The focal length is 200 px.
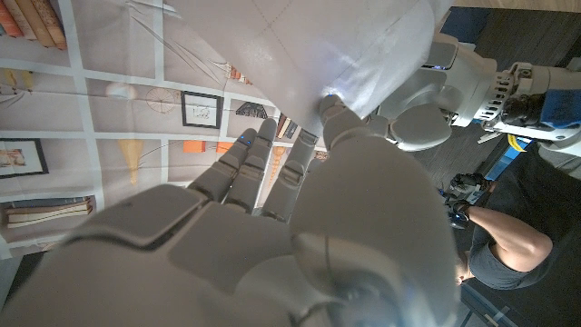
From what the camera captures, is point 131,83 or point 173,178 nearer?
point 131,83

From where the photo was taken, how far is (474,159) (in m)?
1.448

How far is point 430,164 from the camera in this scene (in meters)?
1.764

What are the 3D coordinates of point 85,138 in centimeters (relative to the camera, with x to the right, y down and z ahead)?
(-52.3, -7.5, 50.7)

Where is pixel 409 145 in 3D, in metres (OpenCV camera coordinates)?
(0.115, -0.023, 0.200)

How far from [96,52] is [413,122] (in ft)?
2.071

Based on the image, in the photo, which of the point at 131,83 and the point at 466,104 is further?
the point at 131,83

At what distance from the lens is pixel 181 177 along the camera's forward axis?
68.0 cm

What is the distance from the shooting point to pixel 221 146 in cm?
69.4

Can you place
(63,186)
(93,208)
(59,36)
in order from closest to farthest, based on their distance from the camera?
(59,36) → (63,186) → (93,208)

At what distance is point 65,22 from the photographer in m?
0.402

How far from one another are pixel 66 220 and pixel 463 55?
93.0cm

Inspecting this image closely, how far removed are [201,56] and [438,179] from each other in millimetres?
1917

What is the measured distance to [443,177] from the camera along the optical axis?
1674mm

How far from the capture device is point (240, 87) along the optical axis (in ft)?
2.052

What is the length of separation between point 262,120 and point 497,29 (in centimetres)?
122.3

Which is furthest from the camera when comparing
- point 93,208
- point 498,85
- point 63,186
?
point 93,208

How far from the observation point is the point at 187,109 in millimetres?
586

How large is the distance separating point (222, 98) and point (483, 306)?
2.252 meters

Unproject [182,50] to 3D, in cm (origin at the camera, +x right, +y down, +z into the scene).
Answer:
(-28.1, -28.1, 51.2)

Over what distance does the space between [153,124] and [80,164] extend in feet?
0.661

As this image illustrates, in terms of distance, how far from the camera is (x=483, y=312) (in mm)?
1561

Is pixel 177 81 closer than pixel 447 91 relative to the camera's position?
No
